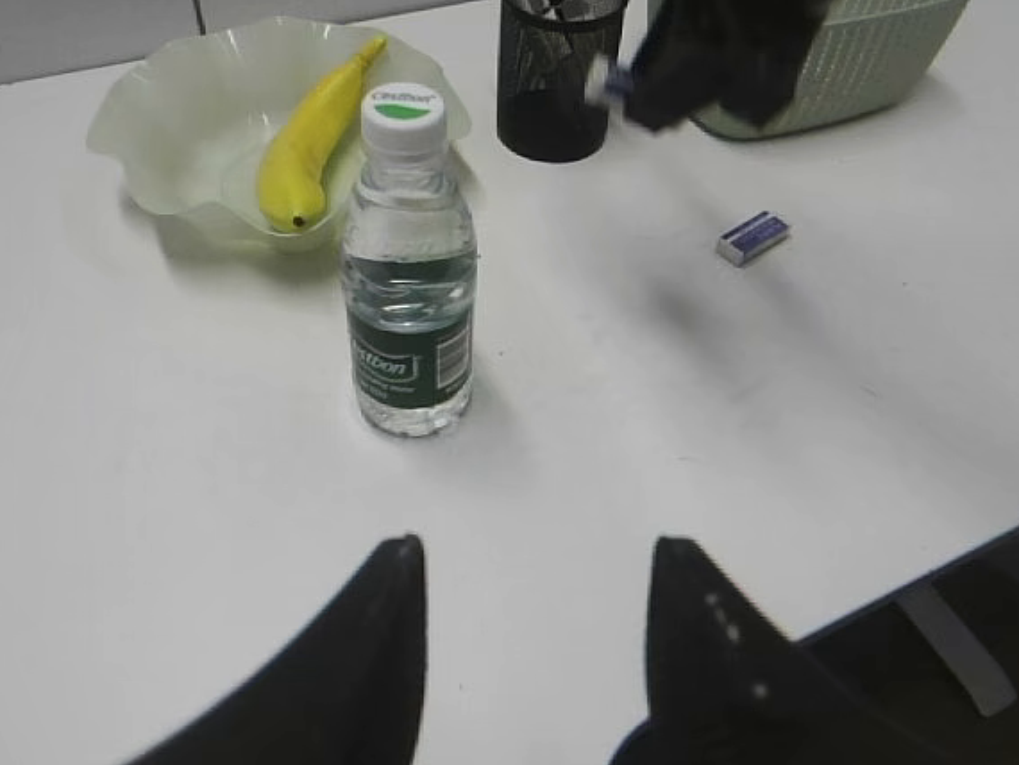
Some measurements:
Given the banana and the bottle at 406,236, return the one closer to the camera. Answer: bottle
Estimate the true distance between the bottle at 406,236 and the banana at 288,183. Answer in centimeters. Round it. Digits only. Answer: 15
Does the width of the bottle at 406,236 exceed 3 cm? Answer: yep
